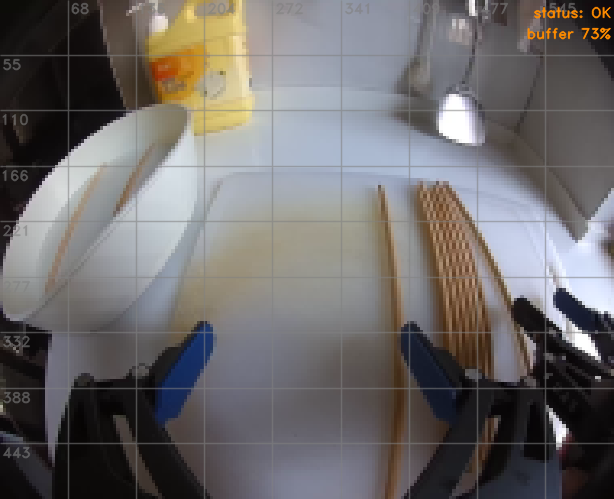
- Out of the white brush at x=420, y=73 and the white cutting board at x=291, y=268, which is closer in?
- the white cutting board
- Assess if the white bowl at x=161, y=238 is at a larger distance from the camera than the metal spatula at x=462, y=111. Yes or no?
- no
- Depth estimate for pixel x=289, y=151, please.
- about 25.2 cm
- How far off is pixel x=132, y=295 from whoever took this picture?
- about 14.0 cm
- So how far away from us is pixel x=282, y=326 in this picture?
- about 13.5 cm
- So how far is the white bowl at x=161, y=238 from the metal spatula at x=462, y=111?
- about 40.8 cm
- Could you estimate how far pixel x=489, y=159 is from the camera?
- about 27.7 cm
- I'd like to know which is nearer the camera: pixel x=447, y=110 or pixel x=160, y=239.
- pixel x=160, y=239
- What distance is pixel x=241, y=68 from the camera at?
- about 22.4 cm
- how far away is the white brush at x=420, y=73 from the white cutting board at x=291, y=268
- about 37.0 cm
